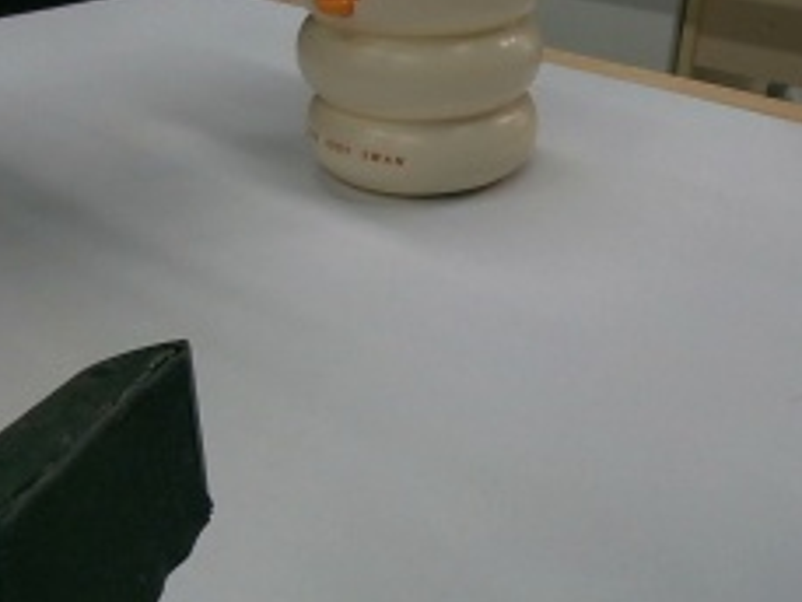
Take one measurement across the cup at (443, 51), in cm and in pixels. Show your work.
Actual span ≈ 9.6 cm
Edges: (300, 66), (541, 42)
Span in pixels = √((541 - 300)² + (66 - 42)²) = 242 px
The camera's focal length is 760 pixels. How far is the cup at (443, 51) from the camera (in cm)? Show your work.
Distance = focal length × actual span / span in pixels = 760 × 9.6 / 242 = 30.1 cm
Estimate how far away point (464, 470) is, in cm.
19.5
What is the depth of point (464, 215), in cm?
30.9
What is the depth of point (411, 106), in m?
0.292
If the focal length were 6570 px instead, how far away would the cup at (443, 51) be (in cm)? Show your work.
Distance = focal length × actual span / span in pixels = 6570 × 9.6 / 242 = 260.6 cm
